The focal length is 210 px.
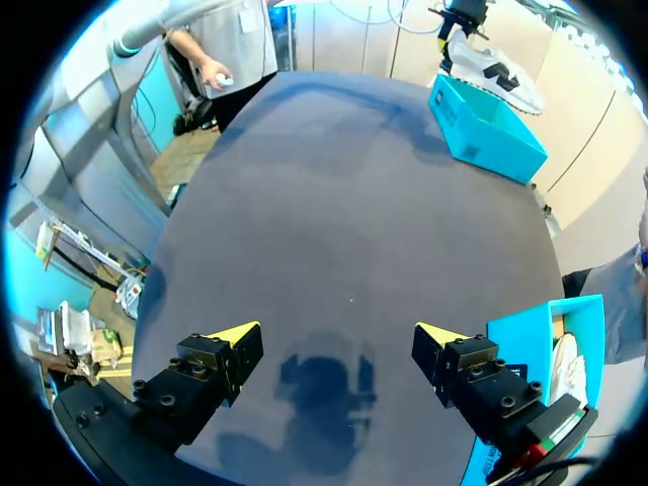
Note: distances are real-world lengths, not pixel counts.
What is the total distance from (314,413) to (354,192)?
377 millimetres

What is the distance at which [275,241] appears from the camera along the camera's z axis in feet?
1.121

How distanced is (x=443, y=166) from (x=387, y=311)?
376mm

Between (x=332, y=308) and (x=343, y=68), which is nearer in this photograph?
(x=332, y=308)

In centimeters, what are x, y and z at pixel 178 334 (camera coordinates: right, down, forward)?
(-26.5, 14.3, 26.0)

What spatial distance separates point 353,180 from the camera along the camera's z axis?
15.96 inches

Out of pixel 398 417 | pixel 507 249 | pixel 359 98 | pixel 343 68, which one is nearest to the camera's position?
pixel 398 417

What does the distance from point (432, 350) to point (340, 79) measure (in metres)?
0.948

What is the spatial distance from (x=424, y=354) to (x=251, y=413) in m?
0.279

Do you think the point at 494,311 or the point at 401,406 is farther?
the point at 494,311

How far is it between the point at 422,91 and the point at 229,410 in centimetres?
114.9

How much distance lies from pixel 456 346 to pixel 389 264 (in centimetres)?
26.2

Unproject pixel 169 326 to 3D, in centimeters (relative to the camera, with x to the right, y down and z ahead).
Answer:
(-28.9, 13.3, 26.2)

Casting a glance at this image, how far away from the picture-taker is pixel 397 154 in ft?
1.483

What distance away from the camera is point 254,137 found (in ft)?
1.541

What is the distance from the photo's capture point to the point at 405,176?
419mm

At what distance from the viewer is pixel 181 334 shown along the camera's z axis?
26.0 cm

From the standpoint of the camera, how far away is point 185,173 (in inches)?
57.13

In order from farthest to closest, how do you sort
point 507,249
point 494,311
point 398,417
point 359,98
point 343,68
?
1. point 343,68
2. point 359,98
3. point 507,249
4. point 494,311
5. point 398,417

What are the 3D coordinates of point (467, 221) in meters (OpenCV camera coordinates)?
(0.265, -0.057, 0.378)

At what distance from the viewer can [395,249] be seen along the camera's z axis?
34.4 cm

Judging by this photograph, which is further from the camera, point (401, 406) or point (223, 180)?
point (223, 180)

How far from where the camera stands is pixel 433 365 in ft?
0.273
